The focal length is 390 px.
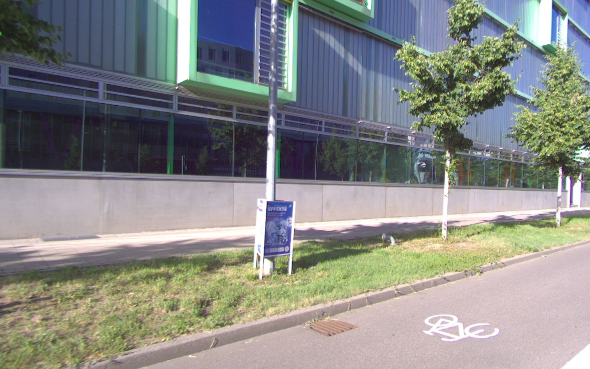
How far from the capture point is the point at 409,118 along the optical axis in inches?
700

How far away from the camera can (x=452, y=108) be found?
9.88 metres

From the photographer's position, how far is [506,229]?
13750 mm

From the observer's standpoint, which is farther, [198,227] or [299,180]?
[299,180]

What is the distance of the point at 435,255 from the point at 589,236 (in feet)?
26.1

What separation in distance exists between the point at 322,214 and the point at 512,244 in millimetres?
6267

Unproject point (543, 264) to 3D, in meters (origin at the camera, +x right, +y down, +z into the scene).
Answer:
(5.19, 1.61, 8.23)

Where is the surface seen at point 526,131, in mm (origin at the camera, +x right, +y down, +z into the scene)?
(9631, -2122, 16501)

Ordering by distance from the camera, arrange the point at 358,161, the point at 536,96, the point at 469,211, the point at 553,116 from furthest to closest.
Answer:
1. the point at 358,161
2. the point at 469,211
3. the point at 536,96
4. the point at 553,116

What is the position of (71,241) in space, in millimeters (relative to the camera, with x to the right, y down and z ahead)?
(-4651, 1141, 8152)

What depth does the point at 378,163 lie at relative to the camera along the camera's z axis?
77.9ft

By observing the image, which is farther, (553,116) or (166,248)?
(553,116)

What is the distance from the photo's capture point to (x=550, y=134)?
52.9 feet

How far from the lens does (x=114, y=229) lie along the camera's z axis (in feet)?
31.9

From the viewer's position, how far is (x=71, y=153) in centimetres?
914

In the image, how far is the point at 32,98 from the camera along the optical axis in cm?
867

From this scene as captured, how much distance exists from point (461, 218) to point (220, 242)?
11.7 m

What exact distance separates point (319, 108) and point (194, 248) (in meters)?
7.92

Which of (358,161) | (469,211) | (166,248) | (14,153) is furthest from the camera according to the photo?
(358,161)

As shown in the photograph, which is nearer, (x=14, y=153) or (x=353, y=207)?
(x=14, y=153)

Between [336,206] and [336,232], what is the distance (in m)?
3.75

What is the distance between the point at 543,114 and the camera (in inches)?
681

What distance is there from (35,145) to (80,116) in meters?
1.14
